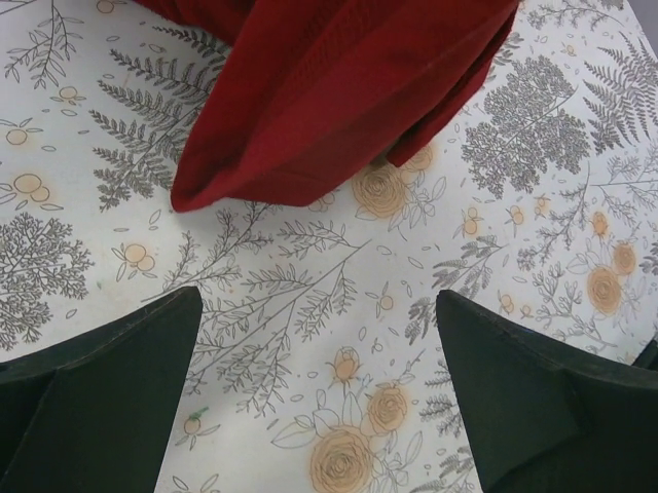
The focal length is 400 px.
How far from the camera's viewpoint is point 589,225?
1.102 feet

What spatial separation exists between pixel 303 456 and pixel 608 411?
0.193 meters

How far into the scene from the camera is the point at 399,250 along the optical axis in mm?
265

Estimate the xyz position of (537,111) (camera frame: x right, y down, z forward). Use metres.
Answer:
(0.181, -0.116, 0.333)

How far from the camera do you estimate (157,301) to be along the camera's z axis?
12.7cm

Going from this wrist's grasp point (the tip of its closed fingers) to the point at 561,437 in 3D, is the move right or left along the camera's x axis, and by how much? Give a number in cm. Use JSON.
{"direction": "right", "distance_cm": 4.6}

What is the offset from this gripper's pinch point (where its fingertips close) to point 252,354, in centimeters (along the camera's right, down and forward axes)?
(-3.6, 4.0, 7.2)

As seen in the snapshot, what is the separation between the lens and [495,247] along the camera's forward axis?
0.295 m

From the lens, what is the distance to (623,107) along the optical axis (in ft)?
1.238

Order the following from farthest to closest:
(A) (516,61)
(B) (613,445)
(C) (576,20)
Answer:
1. (C) (576,20)
2. (A) (516,61)
3. (B) (613,445)

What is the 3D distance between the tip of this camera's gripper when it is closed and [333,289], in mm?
96

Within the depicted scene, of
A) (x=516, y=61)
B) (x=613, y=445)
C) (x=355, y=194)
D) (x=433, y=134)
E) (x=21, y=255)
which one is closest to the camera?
(x=613, y=445)

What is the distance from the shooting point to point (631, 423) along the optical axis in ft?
0.187

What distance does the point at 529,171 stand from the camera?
12.59 inches

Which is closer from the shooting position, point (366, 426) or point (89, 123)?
point (89, 123)

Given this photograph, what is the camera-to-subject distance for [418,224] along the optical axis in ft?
0.897

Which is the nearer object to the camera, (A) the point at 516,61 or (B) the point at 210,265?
(B) the point at 210,265

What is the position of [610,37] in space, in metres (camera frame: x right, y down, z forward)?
(0.280, -0.206, 0.386)

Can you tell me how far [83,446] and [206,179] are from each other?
0.469 feet

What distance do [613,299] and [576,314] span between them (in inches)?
1.89

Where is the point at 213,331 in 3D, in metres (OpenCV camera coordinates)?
(-0.058, 0.043, 0.216)

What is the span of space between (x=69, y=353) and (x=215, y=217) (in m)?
0.147

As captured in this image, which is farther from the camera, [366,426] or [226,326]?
[366,426]

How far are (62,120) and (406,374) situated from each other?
0.792 feet

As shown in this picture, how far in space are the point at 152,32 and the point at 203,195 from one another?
110 millimetres

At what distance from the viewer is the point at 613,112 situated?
1.217 feet

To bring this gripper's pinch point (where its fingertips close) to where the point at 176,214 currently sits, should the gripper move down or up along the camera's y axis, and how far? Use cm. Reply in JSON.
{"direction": "up", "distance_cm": 3.8}
